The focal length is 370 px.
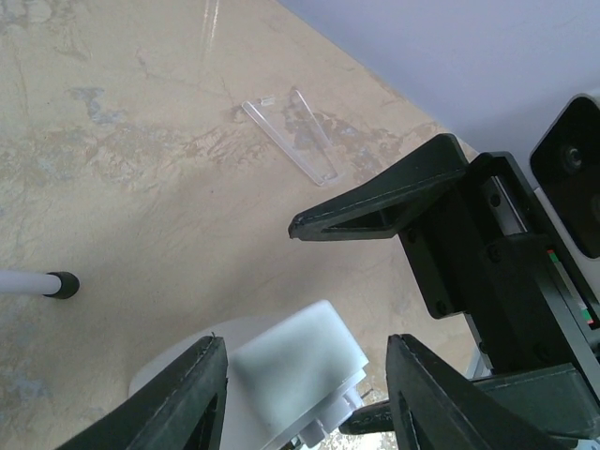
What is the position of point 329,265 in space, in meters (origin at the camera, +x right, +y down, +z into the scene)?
(0.028, 0.039, 0.364)

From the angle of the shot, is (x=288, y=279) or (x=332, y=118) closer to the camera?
(x=288, y=279)

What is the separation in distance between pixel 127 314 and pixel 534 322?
0.868ft

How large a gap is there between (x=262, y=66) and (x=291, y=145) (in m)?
0.143

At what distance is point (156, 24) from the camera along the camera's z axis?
18.41 inches

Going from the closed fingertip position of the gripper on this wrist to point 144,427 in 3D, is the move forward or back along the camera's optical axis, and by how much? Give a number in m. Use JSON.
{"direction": "back", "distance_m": 0.042}

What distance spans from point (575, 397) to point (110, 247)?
309mm

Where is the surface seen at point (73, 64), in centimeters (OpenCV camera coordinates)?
(-24.4, -17.3, 38.8)

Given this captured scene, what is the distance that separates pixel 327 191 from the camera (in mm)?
415

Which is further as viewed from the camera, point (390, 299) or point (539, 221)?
point (390, 299)

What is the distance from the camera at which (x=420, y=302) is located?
379 mm

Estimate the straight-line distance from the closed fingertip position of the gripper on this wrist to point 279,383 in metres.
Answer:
0.012

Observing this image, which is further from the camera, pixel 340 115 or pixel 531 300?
pixel 340 115

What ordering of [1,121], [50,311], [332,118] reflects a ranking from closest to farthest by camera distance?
1. [50,311]
2. [1,121]
3. [332,118]

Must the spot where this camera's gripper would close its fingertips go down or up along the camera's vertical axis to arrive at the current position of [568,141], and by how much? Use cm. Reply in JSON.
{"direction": "up", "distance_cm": 6.2}

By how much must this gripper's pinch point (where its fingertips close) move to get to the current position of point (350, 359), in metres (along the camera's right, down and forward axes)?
(0.013, 0.006, 0.014)

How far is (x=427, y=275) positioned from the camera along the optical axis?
189 millimetres

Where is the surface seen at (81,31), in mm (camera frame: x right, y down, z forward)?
(-254, -224, 417)

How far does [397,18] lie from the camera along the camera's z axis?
1.898 feet

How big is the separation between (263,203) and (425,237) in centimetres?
21.6

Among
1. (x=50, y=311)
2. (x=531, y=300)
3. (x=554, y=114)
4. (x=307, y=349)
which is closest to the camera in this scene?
(x=307, y=349)

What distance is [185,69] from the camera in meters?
0.441

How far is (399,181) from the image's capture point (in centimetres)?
15.2

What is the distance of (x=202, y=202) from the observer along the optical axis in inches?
13.87

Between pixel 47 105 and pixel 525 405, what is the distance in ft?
1.416

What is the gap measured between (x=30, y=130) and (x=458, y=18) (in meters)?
0.563

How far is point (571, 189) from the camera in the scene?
12.5 cm
